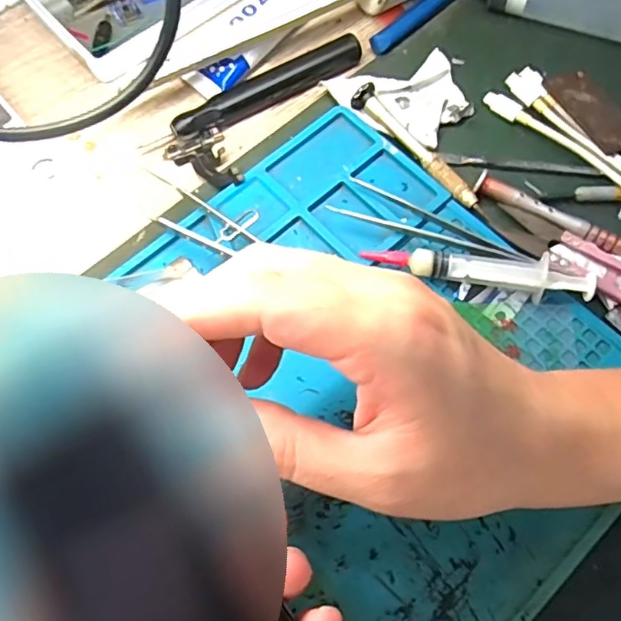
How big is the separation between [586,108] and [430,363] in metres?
0.245

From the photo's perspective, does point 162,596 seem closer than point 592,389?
Yes

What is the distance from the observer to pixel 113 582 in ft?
0.580

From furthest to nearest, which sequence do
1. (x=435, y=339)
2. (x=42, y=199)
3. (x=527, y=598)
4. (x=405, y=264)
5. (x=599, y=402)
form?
(x=42, y=199) > (x=405, y=264) > (x=527, y=598) > (x=599, y=402) > (x=435, y=339)

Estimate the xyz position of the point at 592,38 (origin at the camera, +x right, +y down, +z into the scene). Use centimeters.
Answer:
(17.7, -17.1, 35.4)

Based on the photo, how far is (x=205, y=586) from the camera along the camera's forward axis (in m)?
0.182

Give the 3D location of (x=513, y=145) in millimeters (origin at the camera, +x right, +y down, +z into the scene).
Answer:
(118, -96, 327)

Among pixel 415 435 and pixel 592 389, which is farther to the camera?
pixel 592 389

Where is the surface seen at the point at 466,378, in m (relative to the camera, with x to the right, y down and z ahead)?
(0.046, 0.020, 0.166)

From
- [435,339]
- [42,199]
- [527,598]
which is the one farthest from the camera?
[42,199]

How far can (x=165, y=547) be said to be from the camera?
0.604 ft

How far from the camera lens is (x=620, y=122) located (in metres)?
0.325

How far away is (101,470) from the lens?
0.189 metres

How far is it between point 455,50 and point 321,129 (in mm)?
104

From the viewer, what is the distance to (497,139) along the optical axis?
33.0 cm

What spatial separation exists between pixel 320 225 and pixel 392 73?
0.117 meters

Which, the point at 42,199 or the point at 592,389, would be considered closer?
the point at 592,389

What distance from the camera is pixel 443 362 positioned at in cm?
16.3

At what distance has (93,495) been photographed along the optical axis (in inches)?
7.28

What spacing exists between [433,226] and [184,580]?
209 millimetres

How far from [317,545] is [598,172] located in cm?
24.4

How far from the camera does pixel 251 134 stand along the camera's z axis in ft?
1.103

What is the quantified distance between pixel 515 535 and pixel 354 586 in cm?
7.3
